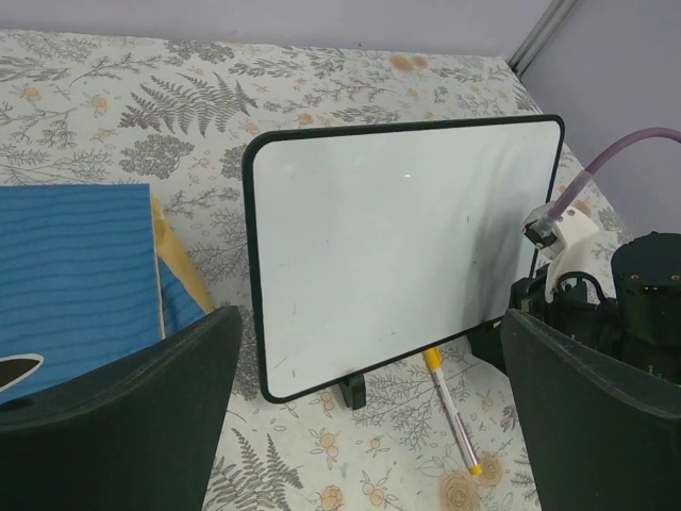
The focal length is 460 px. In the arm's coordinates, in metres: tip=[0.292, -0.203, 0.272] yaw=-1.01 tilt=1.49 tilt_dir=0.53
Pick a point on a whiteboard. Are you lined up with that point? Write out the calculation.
Whiteboard: at (388, 207)
Where the gripper would land if lowered straight down: (251, 468)
Gap right in the image ≈ 0.052 m
Gap up in the image ≈ 0.156 m
Image right, in the arm's axes = (cos(yaw), sin(yaw)) = (cos(-1.01), sin(-1.01)) = (0.532, -0.847)
Image up, in the arm's axes = (-sin(yaw), cos(yaw)) = (0.847, 0.532)
Move = gap right · image right + gap up · image up = 0.052 · (0.532, -0.847) + 0.156 · (0.847, 0.532) = (0.160, 0.039) m
New position = tip + move = (0.292, -0.203) + (0.160, 0.039) = (0.452, -0.164) m
Length of the move = √(0.160² + 0.039²) = 0.165 m
Lined up (within 0.02 m)? 0.165 ≥ 0.02, so no
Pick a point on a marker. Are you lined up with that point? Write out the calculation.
Marker: at (432, 356)
Where the gripper would land if lowered straight down: (251, 468)
Gap right in the image ≈ 0.158 m
Gap up in the image ≈ 0.114 m
Image right, in the arm's axes = (cos(yaw), sin(yaw)) = (cos(-1.01), sin(-1.01)) = (0.532, -0.847)
Image up, in the arm's axes = (-sin(yaw), cos(yaw)) = (0.847, 0.532)
Move = gap right · image right + gap up · image up = 0.158 · (0.532, -0.847) + 0.114 · (0.847, 0.532) = (0.181, -0.073) m
New position = tip + move = (0.292, -0.203) + (0.181, -0.073) = (0.473, -0.276) m
Length of the move = √(0.181² + (-0.073)²) = 0.195 m
Lined up (within 0.02 m)? 0.195 ≥ 0.02, so no
